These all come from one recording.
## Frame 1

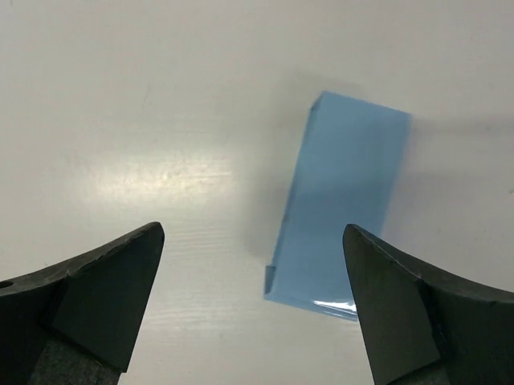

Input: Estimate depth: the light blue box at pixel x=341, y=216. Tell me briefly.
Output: 0.233 m from the camera.
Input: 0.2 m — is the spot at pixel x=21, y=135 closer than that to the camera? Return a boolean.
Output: false
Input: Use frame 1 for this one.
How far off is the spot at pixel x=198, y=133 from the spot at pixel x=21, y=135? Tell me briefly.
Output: Close to 0.188 m.
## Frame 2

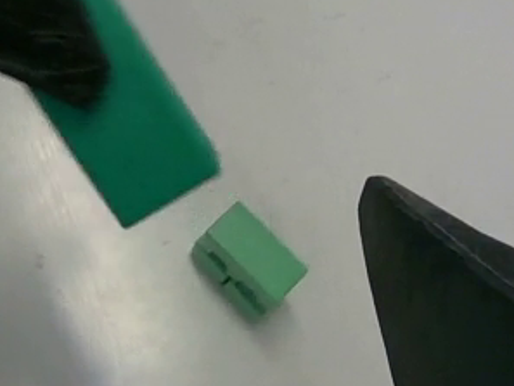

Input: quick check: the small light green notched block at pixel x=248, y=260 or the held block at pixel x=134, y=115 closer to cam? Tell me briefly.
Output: That's the held block.
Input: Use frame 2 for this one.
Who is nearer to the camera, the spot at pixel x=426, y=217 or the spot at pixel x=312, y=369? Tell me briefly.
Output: The spot at pixel x=426, y=217 is nearer the lens.
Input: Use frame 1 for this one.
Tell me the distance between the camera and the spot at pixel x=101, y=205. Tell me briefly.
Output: About 0.325 m from the camera.
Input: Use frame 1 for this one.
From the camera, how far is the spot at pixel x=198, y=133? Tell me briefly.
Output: 0.316 m, roughly.
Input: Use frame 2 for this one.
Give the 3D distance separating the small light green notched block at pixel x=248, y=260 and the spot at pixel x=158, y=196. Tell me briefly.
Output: About 0.233 m, straight-line.
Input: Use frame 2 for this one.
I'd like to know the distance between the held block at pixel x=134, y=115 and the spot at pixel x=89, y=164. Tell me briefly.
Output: I get 0.018 m.
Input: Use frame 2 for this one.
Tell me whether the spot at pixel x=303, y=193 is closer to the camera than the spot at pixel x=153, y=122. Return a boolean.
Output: false
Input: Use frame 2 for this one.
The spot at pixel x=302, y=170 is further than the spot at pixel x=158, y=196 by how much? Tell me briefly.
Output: It's 0.320 m farther away.
